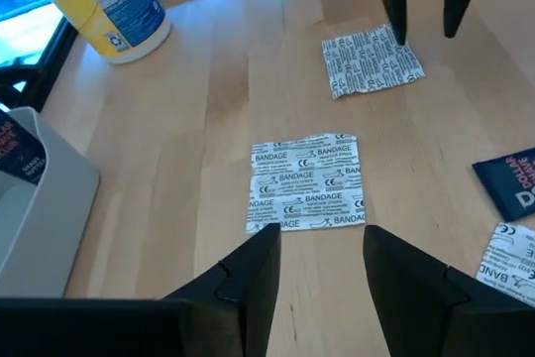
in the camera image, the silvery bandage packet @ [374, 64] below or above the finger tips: Above.
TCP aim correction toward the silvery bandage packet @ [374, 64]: 0.067 m to the right; 0.056 m up.
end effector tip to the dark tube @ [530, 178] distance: 0.171 m.
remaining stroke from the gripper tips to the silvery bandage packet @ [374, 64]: 0.229 m.
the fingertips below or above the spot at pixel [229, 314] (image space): Above.
